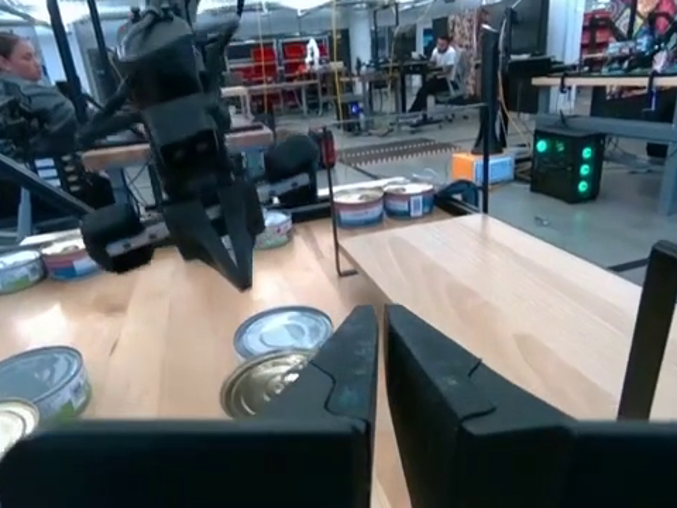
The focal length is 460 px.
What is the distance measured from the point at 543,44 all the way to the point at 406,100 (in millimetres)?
1321

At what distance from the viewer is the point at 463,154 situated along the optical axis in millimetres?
3886

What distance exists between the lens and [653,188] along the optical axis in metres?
3.329

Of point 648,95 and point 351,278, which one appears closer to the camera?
point 351,278

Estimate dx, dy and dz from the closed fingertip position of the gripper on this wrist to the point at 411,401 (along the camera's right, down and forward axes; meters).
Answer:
(0.004, 0.007, -0.030)

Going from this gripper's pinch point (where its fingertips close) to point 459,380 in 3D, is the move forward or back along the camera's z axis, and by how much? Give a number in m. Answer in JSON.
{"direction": "back", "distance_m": 0.041}

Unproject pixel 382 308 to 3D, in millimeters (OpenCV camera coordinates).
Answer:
(45, 56, 472)

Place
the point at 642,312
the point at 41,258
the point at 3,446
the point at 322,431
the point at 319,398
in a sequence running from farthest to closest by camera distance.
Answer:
the point at 41,258
the point at 3,446
the point at 642,312
the point at 319,398
the point at 322,431

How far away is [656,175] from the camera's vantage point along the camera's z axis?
3.578m

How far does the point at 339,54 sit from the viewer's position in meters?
4.282

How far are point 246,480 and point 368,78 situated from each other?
15.382 ft

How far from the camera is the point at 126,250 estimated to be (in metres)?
0.354

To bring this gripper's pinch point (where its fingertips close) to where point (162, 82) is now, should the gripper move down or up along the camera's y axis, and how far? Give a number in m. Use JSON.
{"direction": "up", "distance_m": 0.149}

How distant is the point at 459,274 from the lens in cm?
43.3

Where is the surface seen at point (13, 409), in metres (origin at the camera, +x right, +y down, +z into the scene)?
(-0.222, 0.106, 0.306)

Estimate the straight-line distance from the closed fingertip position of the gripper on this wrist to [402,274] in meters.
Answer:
0.337

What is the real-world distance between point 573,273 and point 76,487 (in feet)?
1.461

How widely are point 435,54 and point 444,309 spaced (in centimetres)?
457.0

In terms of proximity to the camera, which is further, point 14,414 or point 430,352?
point 14,414

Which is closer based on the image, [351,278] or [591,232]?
[351,278]

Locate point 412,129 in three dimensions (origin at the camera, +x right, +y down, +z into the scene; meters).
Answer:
(0.751, -1.269, 4.684)

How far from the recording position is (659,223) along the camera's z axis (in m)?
2.724

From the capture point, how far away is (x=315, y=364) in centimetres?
7.5

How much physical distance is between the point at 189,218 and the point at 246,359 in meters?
0.138

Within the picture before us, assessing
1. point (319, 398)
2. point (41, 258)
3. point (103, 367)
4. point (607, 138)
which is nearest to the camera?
point (319, 398)

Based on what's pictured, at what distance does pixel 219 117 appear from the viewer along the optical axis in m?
0.338

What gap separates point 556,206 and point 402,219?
2832 mm
